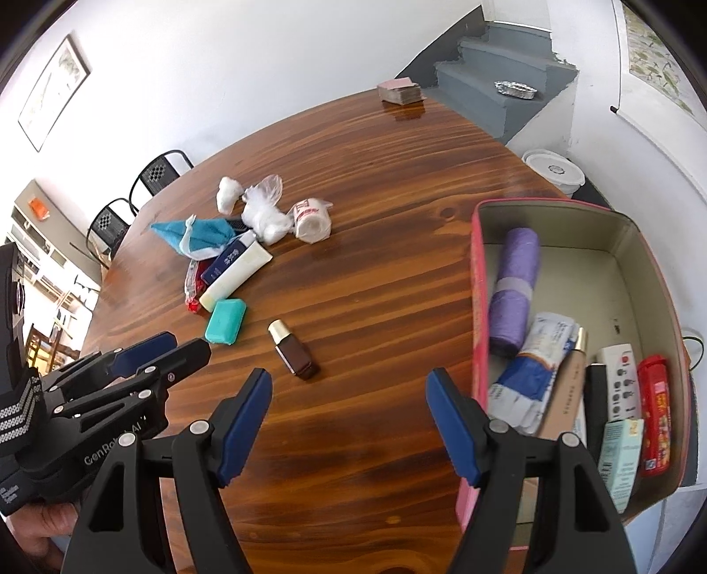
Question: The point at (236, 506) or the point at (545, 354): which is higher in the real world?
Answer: the point at (545, 354)

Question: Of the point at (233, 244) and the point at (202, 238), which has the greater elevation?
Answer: the point at (202, 238)

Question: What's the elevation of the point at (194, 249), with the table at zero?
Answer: 4.7cm

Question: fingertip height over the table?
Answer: 8.0cm

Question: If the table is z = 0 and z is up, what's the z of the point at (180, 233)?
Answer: 6.6cm

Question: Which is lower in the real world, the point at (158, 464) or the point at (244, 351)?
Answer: the point at (244, 351)

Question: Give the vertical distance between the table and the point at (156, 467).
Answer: 15.2cm

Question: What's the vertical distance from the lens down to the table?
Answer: 20.4cm

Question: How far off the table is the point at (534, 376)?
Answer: 4.2cm

